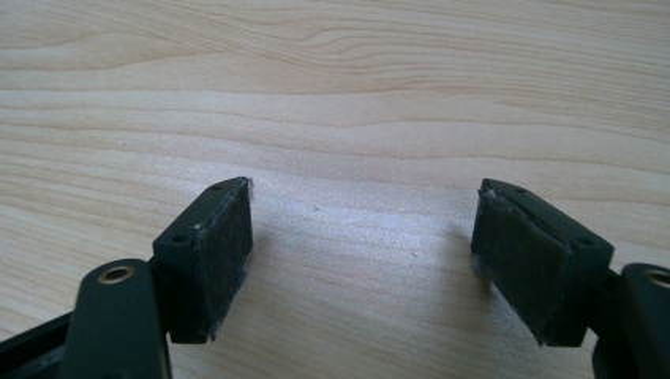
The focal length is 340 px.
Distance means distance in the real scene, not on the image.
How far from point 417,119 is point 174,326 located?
9.8 centimetres

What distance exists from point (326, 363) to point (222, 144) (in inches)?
3.03

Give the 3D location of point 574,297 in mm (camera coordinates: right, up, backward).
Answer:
(43, -19, -61)

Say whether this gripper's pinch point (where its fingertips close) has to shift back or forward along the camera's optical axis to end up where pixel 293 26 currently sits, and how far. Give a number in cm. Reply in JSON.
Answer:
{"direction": "forward", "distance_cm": 3.7}

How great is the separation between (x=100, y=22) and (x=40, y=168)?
77 millimetres

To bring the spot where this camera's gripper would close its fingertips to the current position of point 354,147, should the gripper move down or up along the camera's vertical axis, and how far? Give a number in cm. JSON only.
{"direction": "up", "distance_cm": 2.3}

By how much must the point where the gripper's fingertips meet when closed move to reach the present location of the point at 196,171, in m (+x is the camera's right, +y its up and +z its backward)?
(-0.054, 0.015, 0.000)

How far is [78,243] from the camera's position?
10.1 centimetres

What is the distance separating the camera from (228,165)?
0.11 meters

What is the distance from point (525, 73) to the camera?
0.13 m

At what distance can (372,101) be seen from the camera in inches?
5.01

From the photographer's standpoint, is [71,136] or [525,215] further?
[71,136]

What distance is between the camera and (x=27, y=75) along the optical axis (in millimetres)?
136

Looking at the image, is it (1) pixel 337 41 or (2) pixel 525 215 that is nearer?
(2) pixel 525 215

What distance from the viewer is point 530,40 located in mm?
144

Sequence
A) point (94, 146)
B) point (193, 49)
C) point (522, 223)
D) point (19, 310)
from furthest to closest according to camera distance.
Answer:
point (193, 49) → point (94, 146) → point (19, 310) → point (522, 223)

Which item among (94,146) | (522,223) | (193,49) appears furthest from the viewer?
(193,49)

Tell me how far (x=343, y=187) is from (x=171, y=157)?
0.06 m

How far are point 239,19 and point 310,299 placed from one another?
0.413ft

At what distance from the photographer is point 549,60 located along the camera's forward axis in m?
0.14

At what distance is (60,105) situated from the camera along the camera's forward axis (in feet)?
0.42

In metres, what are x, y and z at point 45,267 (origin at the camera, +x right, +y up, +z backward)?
(-0.082, -0.022, -0.097)

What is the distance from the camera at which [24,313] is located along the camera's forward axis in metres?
0.09

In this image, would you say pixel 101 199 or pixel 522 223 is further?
pixel 101 199

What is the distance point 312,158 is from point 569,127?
9.2 cm

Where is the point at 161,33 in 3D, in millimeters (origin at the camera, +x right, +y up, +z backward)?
(-74, 68, -147)

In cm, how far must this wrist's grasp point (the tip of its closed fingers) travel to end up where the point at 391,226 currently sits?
1.3
